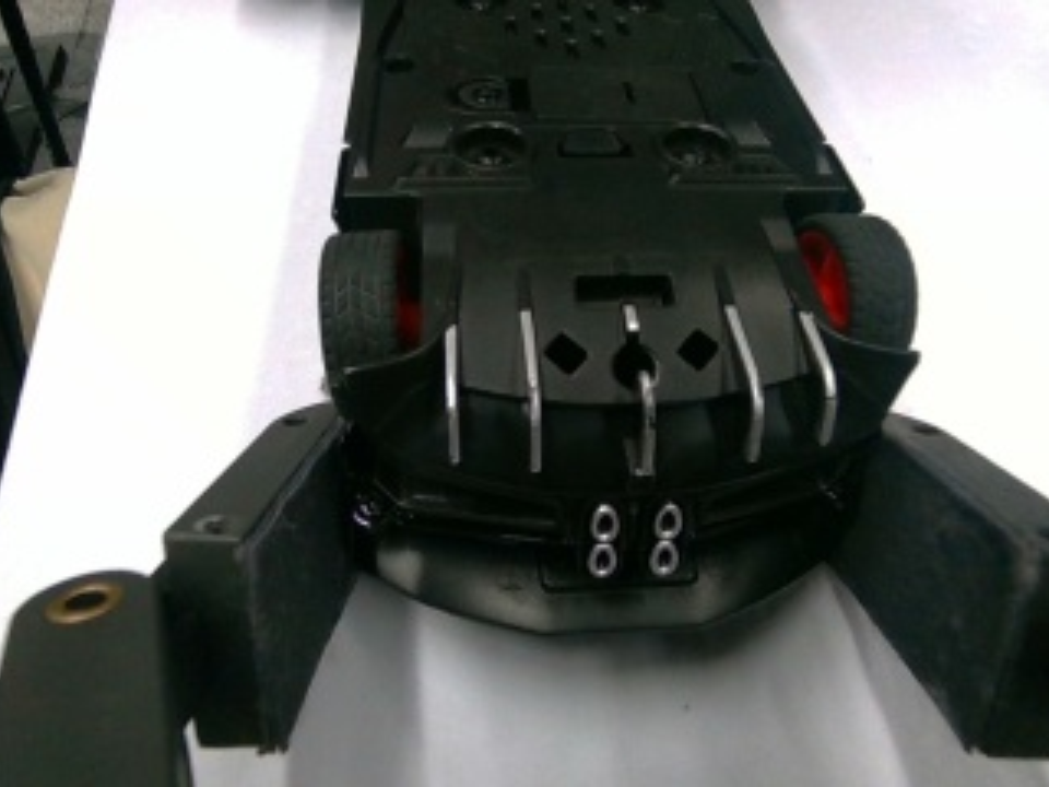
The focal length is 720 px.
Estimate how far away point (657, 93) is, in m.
0.09
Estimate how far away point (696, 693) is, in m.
0.10
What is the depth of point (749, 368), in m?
0.07
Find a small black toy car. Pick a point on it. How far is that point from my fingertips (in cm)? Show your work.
Where the fingertips would meet: pixel (583, 434), depth ≈ 11.2 cm
Small black toy car: pixel (621, 293), depth ≈ 7.3 cm
Ahead = object depth - fingertip depth = 7.3 - 11.2 = -3.9 cm
Right of the fingertips ≈ 0.1 cm
Down from the fingertips ≈ -1.7 cm
Straight-line distance = √(ahead² + right² + down²) = √((-3.9)² + 0.1² + (-1.7)²) = 4.3 cm
